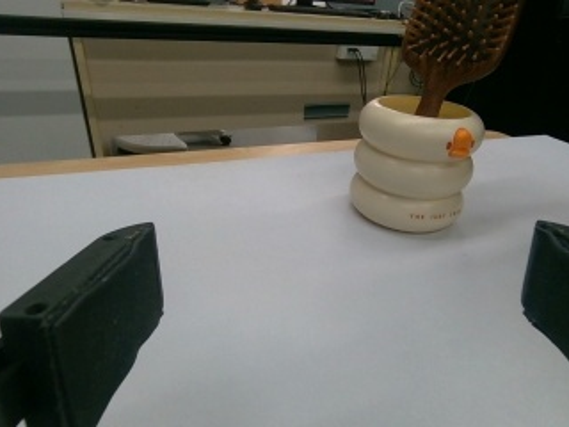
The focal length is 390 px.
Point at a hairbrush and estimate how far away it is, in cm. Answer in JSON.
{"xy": [459, 31], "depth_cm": 29.6}
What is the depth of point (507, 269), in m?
0.294
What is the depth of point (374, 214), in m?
0.333
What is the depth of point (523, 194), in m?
0.421
